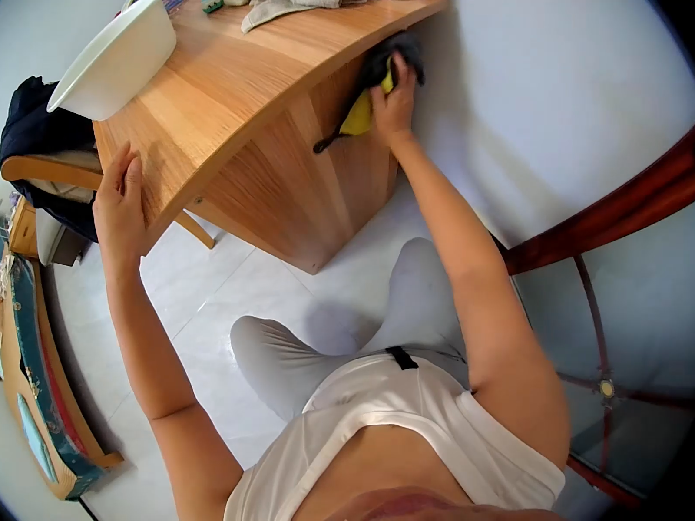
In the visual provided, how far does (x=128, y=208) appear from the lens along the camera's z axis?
19.7 cm

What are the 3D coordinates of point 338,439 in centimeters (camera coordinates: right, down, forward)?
(-0.6, 20.5, 25.5)

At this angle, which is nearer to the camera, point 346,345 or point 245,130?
point 245,130

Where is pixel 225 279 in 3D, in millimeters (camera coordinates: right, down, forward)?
(-495, 81, 1004)

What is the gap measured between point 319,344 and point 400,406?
651mm

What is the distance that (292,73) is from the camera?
23.9cm

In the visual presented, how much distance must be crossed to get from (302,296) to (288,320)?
0.104 metres

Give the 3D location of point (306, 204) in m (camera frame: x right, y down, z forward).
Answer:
(-0.081, -0.111, 0.518)

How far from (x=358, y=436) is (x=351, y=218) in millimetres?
625

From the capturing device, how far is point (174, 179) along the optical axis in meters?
0.231

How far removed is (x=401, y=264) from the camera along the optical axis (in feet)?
2.169

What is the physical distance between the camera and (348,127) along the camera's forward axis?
14.44 inches

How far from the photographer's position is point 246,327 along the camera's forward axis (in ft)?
2.068

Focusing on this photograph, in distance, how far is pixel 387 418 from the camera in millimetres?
270

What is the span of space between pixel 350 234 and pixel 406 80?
628 millimetres

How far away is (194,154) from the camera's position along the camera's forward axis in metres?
0.232

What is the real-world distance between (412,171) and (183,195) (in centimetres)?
31.4

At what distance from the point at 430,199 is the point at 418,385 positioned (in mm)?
258

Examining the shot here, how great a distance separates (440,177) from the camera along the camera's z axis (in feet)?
1.175
